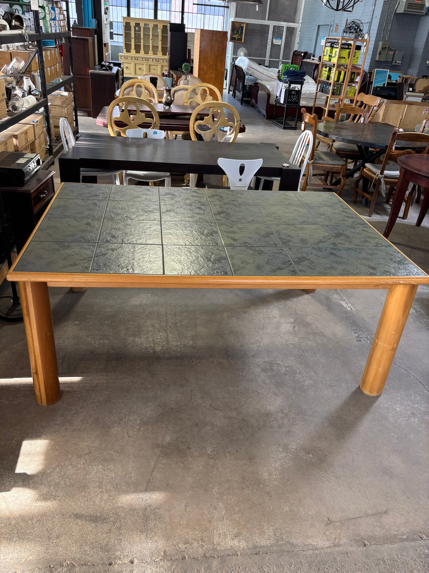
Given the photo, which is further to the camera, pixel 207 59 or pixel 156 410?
pixel 207 59

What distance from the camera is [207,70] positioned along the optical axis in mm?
7156

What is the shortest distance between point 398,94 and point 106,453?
8.25m

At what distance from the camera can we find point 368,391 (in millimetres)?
2172

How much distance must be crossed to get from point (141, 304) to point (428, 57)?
10845 mm

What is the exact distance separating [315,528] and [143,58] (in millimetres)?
11050

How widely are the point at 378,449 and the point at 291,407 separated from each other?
43 centimetres

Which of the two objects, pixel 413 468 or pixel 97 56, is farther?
pixel 97 56

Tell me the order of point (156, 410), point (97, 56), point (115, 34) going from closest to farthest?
1. point (156, 410)
2. point (97, 56)
3. point (115, 34)

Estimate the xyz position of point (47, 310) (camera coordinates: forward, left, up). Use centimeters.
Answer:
(178, 71, -10)

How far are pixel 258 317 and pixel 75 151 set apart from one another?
6.69 ft

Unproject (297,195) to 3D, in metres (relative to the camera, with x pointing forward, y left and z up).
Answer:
(2.79, -0.56, 0.61)

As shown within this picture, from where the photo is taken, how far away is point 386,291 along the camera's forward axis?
3.14 metres

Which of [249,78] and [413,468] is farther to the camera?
[249,78]

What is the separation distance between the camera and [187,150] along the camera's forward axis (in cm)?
373

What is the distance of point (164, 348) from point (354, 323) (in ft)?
4.21

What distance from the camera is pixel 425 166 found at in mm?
3580

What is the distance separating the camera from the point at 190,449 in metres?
1.80

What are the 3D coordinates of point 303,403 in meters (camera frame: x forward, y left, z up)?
(2.10, -0.45, -0.59)

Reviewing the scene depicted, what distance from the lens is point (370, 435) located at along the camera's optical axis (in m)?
1.95

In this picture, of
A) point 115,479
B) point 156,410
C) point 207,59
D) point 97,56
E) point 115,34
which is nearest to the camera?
point 115,479

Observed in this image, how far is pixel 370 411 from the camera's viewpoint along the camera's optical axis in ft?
6.83

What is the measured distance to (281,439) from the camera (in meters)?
1.89
